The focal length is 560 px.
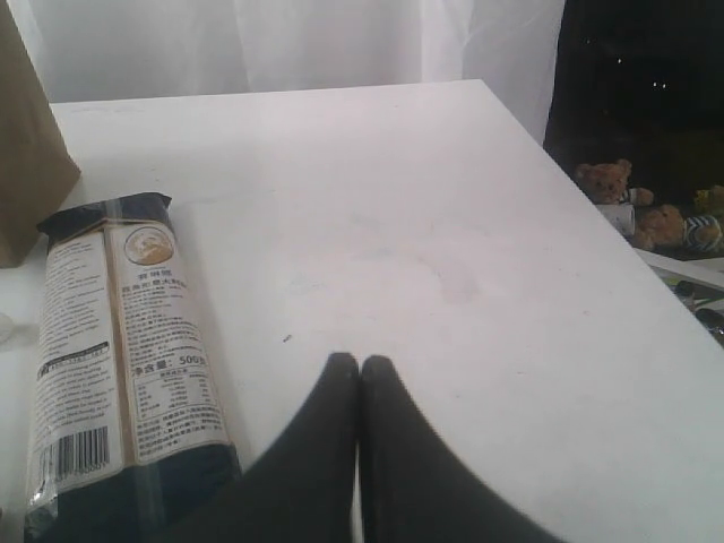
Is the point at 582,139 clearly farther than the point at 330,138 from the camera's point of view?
Yes

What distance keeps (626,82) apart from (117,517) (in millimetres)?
2623

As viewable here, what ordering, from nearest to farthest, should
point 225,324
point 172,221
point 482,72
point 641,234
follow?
point 225,324 → point 172,221 → point 482,72 → point 641,234

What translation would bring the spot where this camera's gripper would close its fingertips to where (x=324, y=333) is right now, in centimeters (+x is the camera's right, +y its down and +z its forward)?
(-2.3, 2.3, 23.7)

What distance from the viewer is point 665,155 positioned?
189.2cm

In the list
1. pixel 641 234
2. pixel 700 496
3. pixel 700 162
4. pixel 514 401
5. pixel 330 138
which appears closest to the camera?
pixel 700 496

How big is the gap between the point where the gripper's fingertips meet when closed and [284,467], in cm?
4.7

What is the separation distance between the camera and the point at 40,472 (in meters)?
0.257

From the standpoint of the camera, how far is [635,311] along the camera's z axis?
0.369 metres

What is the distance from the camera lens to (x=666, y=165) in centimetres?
183.0

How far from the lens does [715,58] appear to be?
84.21 inches

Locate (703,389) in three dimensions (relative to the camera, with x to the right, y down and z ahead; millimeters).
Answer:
(193, 80, 317)

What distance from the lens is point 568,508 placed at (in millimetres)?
262

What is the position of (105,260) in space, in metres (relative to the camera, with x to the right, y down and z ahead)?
(-0.168, 0.009, 0.371)

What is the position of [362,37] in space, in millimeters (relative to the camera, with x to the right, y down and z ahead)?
(2, -289, 771)

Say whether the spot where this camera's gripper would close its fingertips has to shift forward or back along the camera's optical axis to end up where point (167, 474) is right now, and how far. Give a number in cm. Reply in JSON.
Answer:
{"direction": "forward", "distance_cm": 13.3}

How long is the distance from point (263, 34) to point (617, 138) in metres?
1.648

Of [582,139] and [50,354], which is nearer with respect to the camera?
[50,354]

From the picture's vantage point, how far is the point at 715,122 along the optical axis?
208.9 cm

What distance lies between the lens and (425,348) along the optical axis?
345mm

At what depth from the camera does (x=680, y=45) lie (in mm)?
2274

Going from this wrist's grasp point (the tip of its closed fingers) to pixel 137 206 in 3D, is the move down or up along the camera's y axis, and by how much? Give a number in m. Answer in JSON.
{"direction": "up", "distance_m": 0.063}

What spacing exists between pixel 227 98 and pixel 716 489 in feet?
2.005

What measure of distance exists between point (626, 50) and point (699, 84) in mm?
387

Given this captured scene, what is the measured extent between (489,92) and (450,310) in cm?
41.0

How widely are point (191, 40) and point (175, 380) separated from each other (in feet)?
1.878

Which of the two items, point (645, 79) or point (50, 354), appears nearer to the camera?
point (50, 354)
